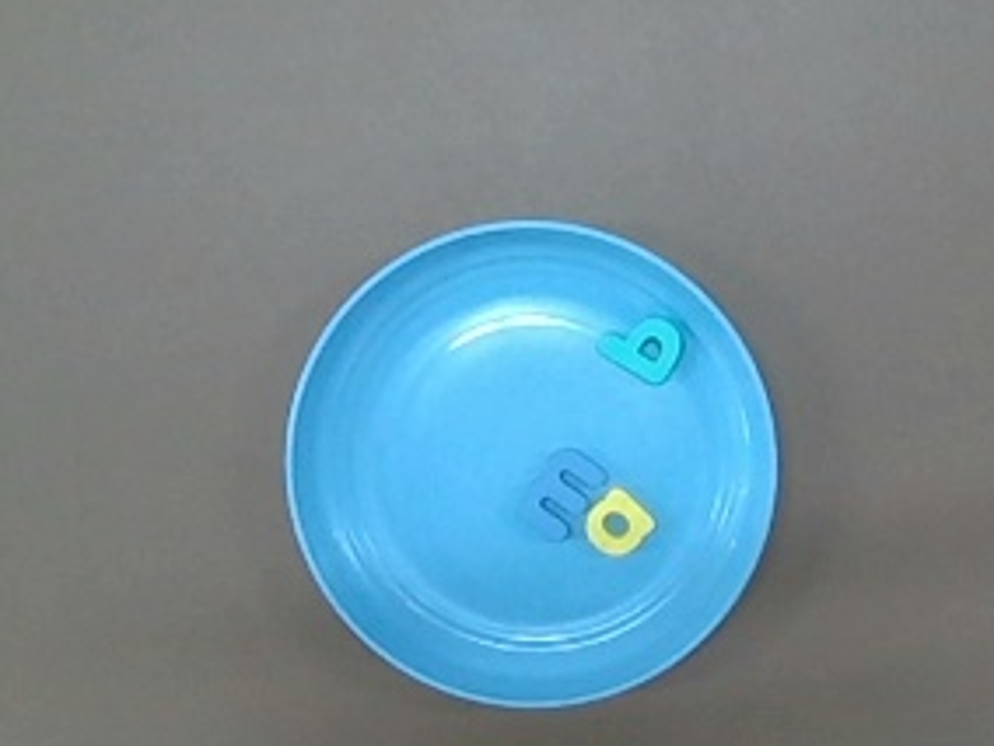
Could you tell me the width of the blue plate near (530, 446)? Give it in cm.
Answer: Roughly 20 centimetres.
i need the depth for the blue plate near (530, 446)
Give it in cm.
Answer: About 56 centimetres.
